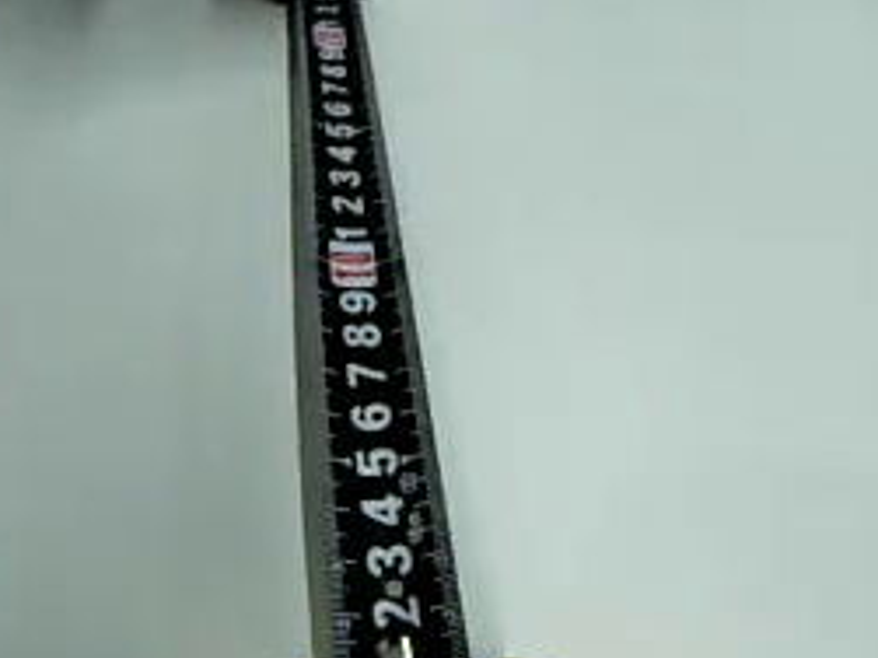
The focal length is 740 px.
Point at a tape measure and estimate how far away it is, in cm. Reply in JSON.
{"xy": [397, 649], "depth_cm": 11.4}
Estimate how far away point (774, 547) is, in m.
0.138
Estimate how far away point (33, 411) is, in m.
0.157
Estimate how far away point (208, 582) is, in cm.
13.6
